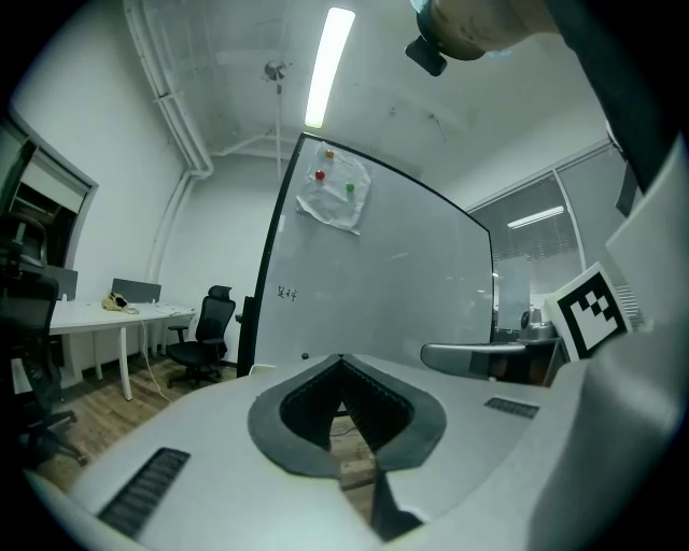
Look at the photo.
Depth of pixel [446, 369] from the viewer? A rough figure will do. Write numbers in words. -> Twelve centimetres
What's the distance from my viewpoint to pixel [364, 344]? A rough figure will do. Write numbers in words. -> Forty-five centimetres
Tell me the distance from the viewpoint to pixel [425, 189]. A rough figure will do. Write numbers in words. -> Sixty-three centimetres
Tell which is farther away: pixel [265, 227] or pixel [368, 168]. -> Pixel [265, 227]
